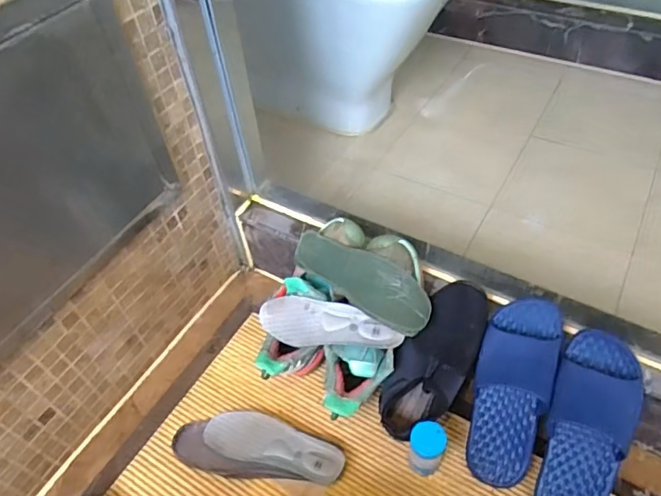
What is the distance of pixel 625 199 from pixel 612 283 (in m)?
0.274

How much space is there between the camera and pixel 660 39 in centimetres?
140.3

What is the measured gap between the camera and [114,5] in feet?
2.054

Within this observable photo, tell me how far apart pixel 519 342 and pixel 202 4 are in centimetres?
67.1

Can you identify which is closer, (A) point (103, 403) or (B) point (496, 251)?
(A) point (103, 403)

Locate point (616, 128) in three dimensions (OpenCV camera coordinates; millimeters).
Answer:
(747, -313, 1326)

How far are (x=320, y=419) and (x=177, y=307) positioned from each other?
0.345 m

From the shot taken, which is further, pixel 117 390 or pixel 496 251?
pixel 496 251

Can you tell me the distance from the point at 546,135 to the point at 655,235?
385 millimetres

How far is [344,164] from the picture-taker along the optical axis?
129.7cm

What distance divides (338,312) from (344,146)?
67.5 centimetres

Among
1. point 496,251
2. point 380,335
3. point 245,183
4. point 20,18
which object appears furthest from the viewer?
point 496,251

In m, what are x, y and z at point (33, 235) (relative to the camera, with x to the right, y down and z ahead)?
(-0.368, -0.016, 0.629)

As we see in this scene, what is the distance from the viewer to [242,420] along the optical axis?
0.826 meters

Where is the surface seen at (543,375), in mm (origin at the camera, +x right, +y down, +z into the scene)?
(300, 180, 715)

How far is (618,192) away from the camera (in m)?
1.172

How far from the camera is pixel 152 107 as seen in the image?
29.07 inches

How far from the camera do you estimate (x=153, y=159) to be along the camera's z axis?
0.762 meters

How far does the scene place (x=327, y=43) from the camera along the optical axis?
1.172m

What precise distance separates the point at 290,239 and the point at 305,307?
176mm

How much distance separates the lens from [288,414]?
0.843 meters

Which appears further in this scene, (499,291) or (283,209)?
(283,209)

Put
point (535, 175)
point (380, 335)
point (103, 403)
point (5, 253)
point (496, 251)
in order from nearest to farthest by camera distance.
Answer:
point (5, 253), point (380, 335), point (103, 403), point (496, 251), point (535, 175)
